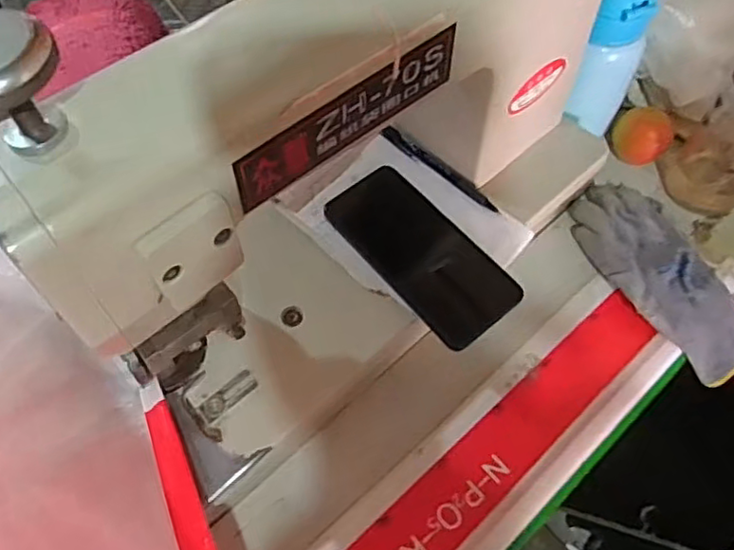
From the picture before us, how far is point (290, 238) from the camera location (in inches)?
20.81

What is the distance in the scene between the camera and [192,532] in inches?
15.68

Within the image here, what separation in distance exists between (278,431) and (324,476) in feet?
0.191

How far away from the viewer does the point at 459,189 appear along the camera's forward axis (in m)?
0.553

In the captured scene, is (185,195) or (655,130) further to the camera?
(655,130)

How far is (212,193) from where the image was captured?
0.308 metres

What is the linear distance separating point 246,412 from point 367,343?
0.106 metres

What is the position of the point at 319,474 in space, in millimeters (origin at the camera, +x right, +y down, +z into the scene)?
(-40, 150, 484)

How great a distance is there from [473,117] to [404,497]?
0.298 metres

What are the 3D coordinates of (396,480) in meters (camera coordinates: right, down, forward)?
(0.019, 0.154, 0.489)

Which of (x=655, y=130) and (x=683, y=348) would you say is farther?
(x=655, y=130)

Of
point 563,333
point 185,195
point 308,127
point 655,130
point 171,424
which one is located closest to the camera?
point 185,195

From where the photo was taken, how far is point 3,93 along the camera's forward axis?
234mm

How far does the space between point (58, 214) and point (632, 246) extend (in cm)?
47.7

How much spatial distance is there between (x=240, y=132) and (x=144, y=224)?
65 millimetres

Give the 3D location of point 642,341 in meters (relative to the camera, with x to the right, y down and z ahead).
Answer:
(0.223, 0.053, 0.543)

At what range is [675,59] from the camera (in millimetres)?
622

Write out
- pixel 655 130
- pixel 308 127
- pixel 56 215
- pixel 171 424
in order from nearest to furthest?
pixel 56 215 → pixel 308 127 → pixel 171 424 → pixel 655 130

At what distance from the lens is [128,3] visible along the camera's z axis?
3.390 ft

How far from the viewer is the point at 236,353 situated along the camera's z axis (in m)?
0.482

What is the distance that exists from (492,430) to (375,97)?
28.3 cm

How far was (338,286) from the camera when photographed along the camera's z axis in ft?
1.673

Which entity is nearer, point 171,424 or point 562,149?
point 171,424
